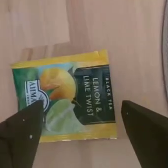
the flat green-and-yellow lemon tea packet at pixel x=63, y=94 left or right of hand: left
